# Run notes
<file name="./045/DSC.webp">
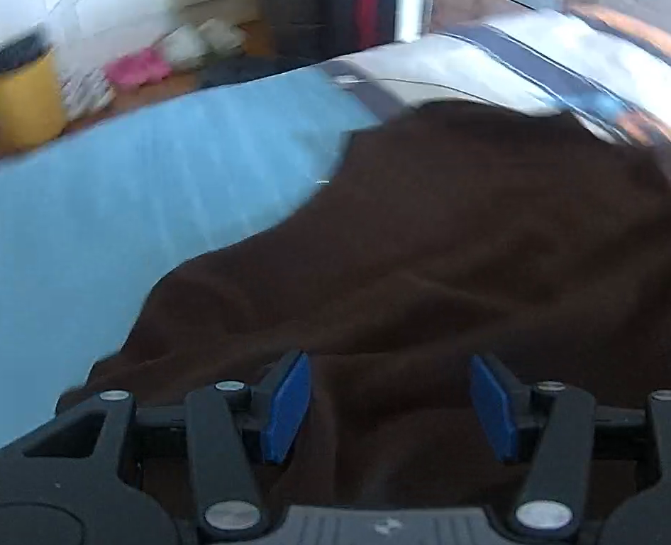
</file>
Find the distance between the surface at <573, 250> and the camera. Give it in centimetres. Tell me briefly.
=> That's 25.4 centimetres.
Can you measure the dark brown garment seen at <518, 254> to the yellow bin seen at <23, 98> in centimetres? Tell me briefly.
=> ~130.4 centimetres
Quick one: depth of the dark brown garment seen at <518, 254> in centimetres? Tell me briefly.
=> It's about 25.6 centimetres away.
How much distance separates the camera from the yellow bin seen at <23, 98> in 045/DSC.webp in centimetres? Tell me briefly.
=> Roughly 111.5 centimetres from the viewpoint.
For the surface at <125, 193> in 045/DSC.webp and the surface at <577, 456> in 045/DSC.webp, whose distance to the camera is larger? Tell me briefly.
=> That would be the surface at <125, 193> in 045/DSC.webp.
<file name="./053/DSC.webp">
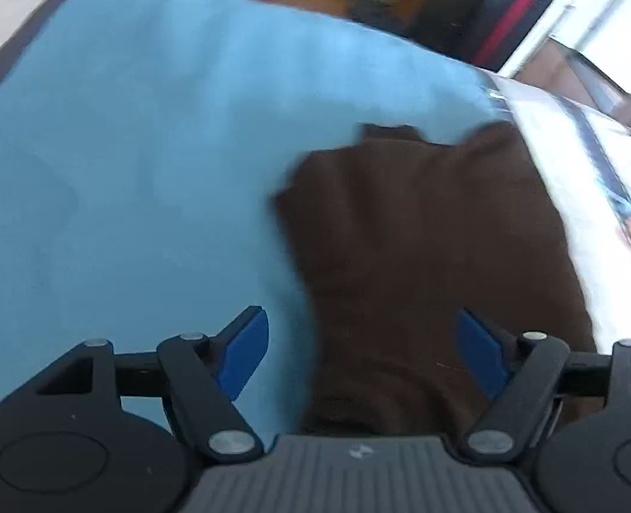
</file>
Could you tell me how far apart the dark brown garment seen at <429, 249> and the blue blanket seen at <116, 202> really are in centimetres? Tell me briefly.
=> ~21.5 centimetres
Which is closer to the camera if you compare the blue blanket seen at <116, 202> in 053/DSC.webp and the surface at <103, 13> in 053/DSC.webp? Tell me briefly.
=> The blue blanket seen at <116, 202> in 053/DSC.webp, I think.
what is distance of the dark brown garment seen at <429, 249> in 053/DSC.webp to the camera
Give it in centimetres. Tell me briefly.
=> 29.7 centimetres.
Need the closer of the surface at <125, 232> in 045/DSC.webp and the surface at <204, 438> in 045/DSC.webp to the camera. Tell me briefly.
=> The surface at <204, 438> in 045/DSC.webp is closer.
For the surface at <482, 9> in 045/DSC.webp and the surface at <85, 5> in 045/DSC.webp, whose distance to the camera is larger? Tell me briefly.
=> Looks like the surface at <482, 9> in 045/DSC.webp.
